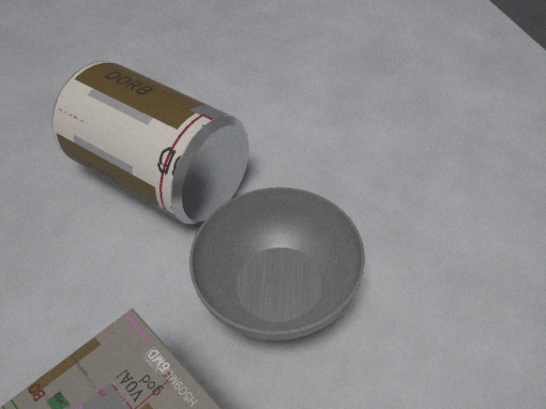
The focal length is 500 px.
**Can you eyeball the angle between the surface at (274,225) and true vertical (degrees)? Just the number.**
45

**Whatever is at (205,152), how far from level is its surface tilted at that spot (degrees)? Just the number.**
90

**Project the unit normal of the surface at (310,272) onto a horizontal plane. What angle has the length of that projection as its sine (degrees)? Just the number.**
0

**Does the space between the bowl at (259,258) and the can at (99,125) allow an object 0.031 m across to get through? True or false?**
False.

